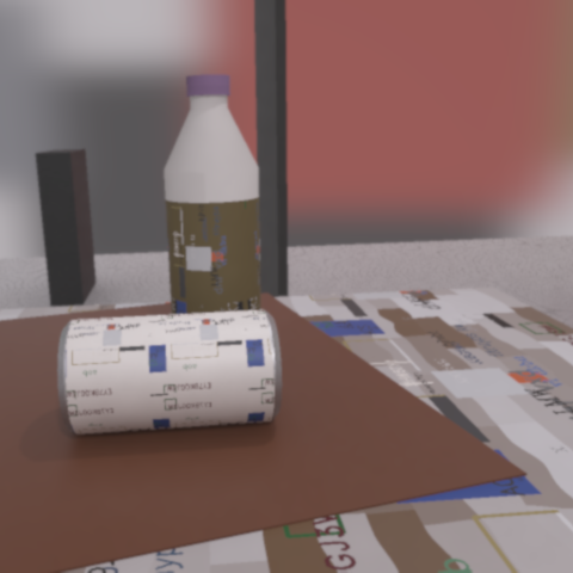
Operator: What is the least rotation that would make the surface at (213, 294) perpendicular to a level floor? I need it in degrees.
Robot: 0°
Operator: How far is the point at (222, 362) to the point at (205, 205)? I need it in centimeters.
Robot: 13 cm
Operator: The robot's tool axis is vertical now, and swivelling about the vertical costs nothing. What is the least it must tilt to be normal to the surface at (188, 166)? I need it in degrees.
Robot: 65°
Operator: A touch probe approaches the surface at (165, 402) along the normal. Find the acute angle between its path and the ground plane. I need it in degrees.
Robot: 11°
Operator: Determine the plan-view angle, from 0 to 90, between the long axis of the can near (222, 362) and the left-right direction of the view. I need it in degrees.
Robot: 10°
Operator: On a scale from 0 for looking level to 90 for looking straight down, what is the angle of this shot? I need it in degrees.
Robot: 14°
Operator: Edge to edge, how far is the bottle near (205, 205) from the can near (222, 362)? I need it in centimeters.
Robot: 4 cm
